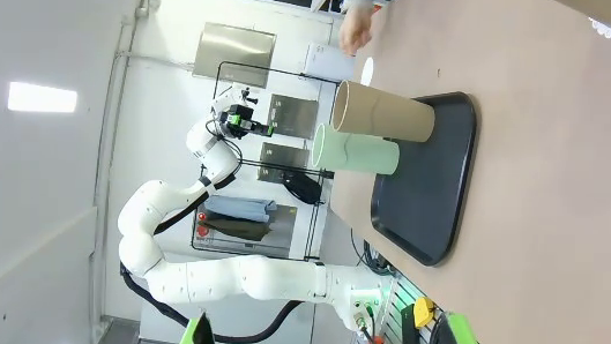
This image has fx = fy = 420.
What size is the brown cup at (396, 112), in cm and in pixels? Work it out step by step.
Physical size ≈ 16.7 cm
Edge pixels: (335, 105), (434, 117)
Size in pixels = sqrt((434 - 335)^2 + (117 - 105)^2) = 100 px
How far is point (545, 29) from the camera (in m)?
0.412
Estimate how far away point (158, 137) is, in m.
4.158
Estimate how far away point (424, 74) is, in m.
0.738
